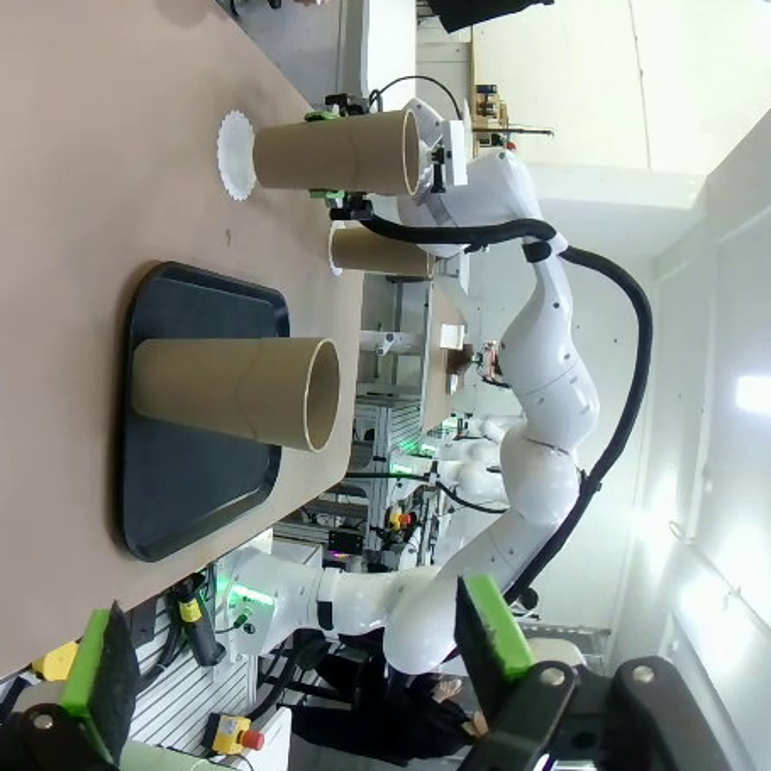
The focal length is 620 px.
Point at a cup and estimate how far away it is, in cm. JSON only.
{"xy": [270, 390], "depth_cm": 42.7}
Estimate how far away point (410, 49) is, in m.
1.512
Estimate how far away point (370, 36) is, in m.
1.139
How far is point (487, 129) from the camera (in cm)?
365.5
